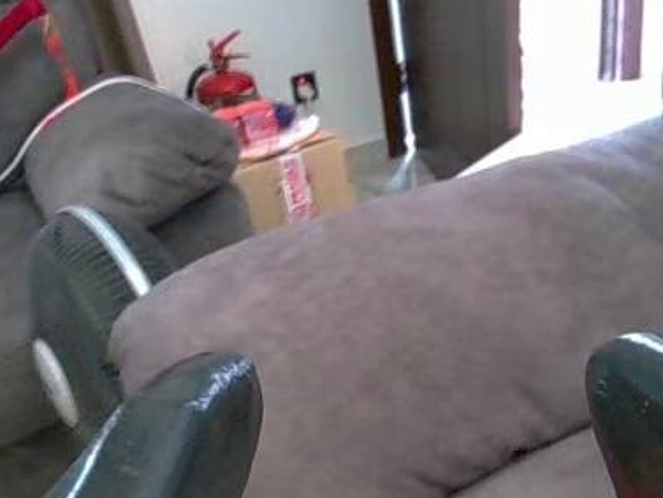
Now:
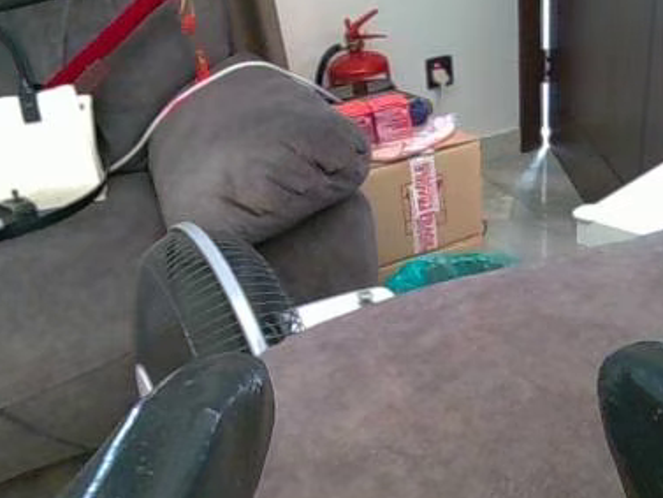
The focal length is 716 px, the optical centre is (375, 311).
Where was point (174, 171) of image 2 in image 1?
[53, 175]
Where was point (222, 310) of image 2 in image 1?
[111, 274]
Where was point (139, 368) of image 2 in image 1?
[40, 346]
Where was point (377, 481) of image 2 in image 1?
[252, 355]
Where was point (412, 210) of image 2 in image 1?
[286, 204]
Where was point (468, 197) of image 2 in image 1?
[337, 190]
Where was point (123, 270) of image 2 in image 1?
[11, 271]
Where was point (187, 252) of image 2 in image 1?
[75, 228]
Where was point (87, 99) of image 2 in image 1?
out of view
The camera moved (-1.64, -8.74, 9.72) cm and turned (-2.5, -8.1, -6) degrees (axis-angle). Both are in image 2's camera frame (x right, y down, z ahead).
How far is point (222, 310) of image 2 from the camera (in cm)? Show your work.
Same point in image 1: (111, 274)
Lens distortion: small
Without the rotation = (111, 274) rotated by (2.5, 8.1, 6) degrees = (227, 223)
Parallax in y = 223 - 310 = -87 px
Pixels from centre = 223 - 311 = -88 px
Depth = (focal length * move down - pixels from centre * move ahead) / parallax = (716 * (-8.74) - (-88) * 9.72) / (-87) = (-6257.84 - (-855.36)) / (-87) = -5402.48 / (-87) = 62.1 cm
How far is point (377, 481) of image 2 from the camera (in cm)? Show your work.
Same point in image 1: (252, 355)
Lens distortion: small
Without the rotation = (252, 355) rotated by (2.5, 8.1, 6) degrees = (352, 316)
Parallax in y = 316 - 481 = -165 px
Pixels from centre = 316 - 311 = 5 px
Depth = (focal length * move down - pixels from centre * move ahead) / parallax = (716 * (-8.74) - 5 * 9.72) / (-165) = (-6257.84 - 48.6) / (-165) = -6306.44 / (-165) = 38.2 cm
